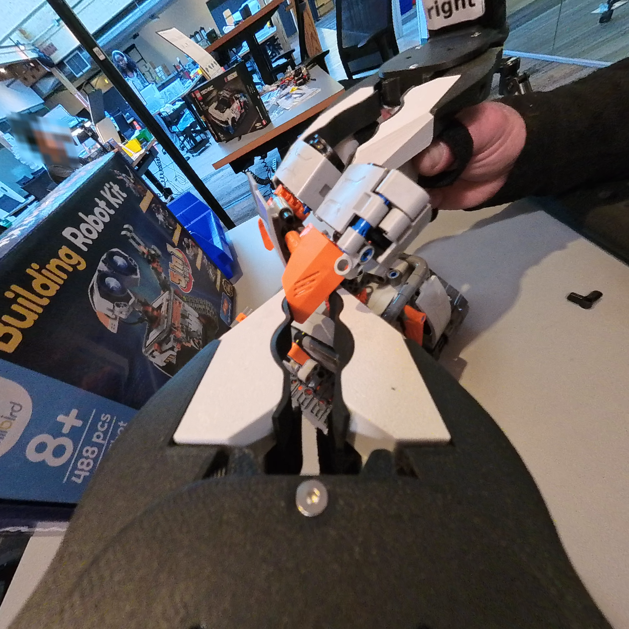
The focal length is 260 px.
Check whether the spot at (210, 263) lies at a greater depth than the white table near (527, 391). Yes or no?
yes
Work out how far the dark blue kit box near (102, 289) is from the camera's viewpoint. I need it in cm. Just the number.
20.8
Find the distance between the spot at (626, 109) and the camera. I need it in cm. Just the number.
19.4
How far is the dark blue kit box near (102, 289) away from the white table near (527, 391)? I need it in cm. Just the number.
33.8
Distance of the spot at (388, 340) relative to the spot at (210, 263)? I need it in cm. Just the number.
36.2
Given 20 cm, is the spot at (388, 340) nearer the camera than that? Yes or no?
yes
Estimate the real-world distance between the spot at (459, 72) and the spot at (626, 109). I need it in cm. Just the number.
15.1
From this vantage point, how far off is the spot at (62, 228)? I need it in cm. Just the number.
19.6
